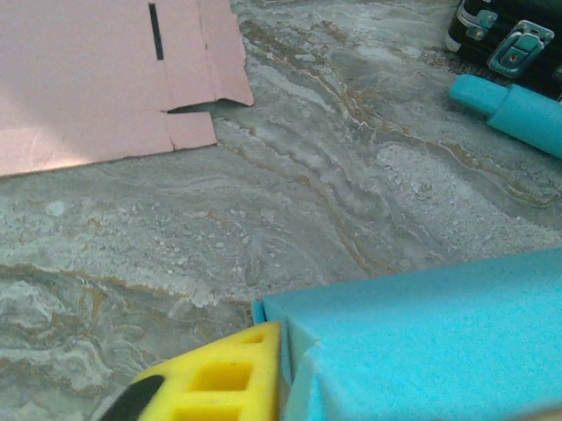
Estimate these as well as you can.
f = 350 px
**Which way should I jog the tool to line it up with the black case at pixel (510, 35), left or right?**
right

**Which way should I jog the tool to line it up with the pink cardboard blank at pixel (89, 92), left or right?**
left

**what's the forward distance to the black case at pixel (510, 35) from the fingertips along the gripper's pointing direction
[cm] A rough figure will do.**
22 cm

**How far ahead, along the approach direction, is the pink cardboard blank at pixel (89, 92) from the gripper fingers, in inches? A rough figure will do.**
6 in

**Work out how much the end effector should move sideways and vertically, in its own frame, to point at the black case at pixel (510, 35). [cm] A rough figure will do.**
16 cm right / 8 cm up

